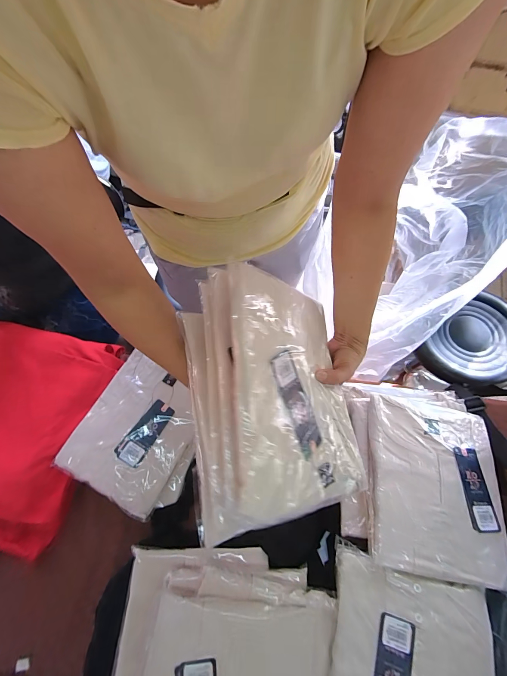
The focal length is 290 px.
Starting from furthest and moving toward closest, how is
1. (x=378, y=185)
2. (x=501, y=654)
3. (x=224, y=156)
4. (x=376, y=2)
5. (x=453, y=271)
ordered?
1. (x=453, y=271)
2. (x=501, y=654)
3. (x=378, y=185)
4. (x=224, y=156)
5. (x=376, y=2)

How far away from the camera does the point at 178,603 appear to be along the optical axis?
374 millimetres

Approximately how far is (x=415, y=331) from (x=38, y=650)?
2.745 ft

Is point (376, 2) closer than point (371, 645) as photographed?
Yes

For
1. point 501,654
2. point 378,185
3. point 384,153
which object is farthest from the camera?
point 501,654

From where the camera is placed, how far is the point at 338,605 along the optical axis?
40.8cm

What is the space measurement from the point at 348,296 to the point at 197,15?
34.1cm

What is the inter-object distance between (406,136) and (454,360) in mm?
725

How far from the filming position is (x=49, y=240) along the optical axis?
0.259 m

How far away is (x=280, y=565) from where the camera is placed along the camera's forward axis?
1.494ft

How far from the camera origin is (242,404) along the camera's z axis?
27.4 cm

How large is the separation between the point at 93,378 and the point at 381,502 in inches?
23.13

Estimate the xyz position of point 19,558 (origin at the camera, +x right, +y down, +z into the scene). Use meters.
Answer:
(-0.422, 0.396, 0.513)

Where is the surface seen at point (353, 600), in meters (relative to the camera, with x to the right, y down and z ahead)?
(0.142, 0.373, 0.405)

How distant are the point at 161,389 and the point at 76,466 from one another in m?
0.194

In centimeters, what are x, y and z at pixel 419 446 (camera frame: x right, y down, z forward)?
(28.1, 18.4, 48.2)

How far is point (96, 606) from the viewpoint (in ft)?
1.581

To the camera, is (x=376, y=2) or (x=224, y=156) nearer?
(x=376, y=2)

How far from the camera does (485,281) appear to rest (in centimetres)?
49.9

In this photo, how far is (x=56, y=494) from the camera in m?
0.524

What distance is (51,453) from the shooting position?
0.542m

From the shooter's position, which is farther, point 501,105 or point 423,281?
point 501,105

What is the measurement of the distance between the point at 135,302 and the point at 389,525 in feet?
1.556
